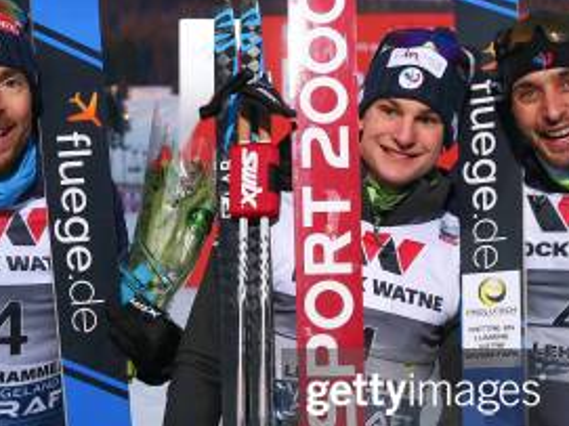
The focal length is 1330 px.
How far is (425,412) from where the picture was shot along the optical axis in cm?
338

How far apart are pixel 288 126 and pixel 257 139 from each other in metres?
0.26

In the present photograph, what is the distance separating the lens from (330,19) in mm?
3308

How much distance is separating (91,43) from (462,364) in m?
1.30

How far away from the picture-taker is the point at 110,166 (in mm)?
3456

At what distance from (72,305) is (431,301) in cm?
92

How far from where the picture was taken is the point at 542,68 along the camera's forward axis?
340cm

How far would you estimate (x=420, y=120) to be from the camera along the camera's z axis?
337 cm

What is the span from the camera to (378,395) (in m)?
3.30

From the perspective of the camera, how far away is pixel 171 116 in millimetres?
3743

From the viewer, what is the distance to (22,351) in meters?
3.40

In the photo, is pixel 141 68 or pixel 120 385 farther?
pixel 141 68

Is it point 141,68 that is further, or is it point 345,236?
point 141,68

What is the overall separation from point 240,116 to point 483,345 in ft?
2.71

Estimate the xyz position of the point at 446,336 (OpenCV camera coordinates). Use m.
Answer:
(0.41, 0.32, 3.44)

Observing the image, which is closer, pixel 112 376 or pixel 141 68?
pixel 112 376

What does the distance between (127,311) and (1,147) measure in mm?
537

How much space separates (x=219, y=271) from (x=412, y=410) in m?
0.61

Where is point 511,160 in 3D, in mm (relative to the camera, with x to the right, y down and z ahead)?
(583, -134, 3510)

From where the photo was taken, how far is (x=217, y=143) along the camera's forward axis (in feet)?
10.9

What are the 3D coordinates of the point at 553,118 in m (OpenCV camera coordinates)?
(0.67, -0.24, 3.44)
